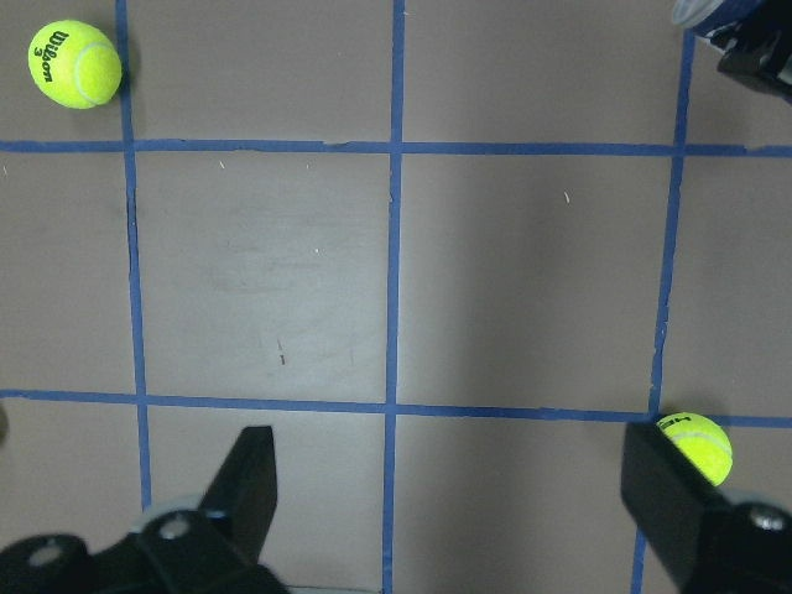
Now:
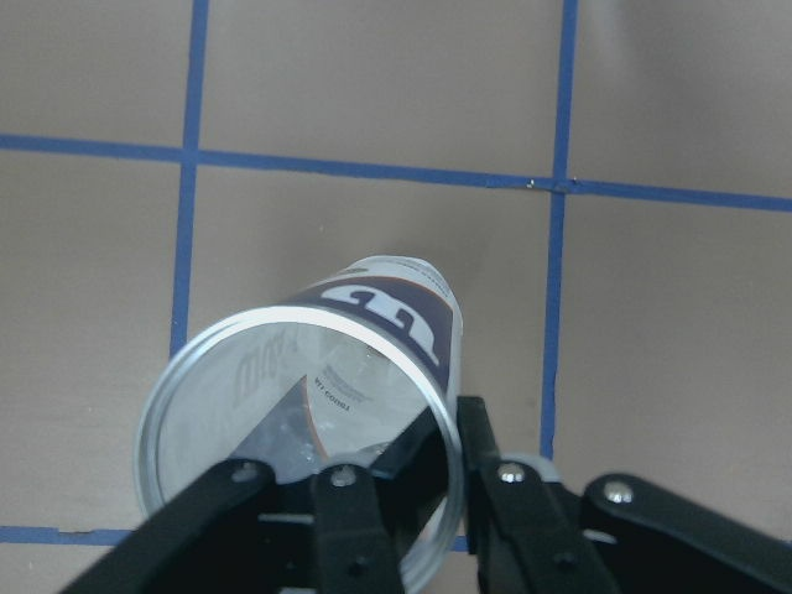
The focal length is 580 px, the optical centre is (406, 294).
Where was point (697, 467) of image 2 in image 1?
out of view
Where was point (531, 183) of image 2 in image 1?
out of view
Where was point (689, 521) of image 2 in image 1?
on the gripper
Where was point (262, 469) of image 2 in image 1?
on the gripper
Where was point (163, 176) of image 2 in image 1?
out of view
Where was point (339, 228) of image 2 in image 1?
out of view
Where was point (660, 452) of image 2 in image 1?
out of view
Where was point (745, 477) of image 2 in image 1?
out of view
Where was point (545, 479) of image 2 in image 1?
on the gripper
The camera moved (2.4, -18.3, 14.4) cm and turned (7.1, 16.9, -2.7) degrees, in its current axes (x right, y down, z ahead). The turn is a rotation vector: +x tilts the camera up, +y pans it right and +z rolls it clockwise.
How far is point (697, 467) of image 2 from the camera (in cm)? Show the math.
Same point in image 1: out of view, so can't triangulate
Depth ≈ 43.4 cm
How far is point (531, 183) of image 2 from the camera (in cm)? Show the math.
Same point in image 1: out of view, so can't triangulate
Depth ≈ 39.1 cm
